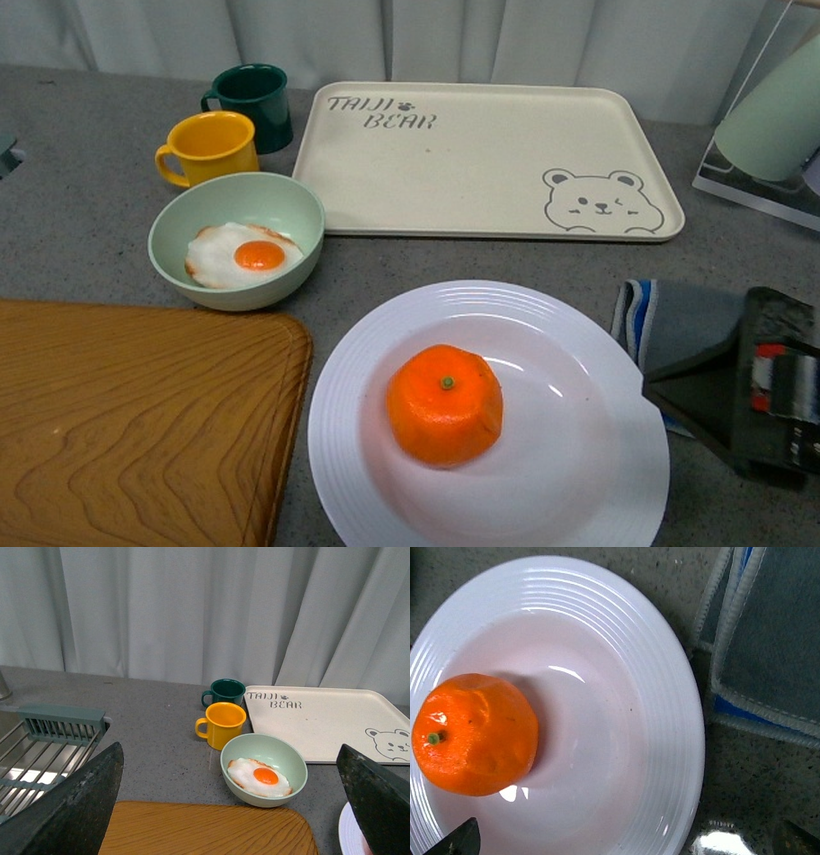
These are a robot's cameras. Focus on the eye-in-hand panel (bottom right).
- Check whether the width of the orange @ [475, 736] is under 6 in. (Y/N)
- Y
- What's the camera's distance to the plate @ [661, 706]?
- 6.7 in
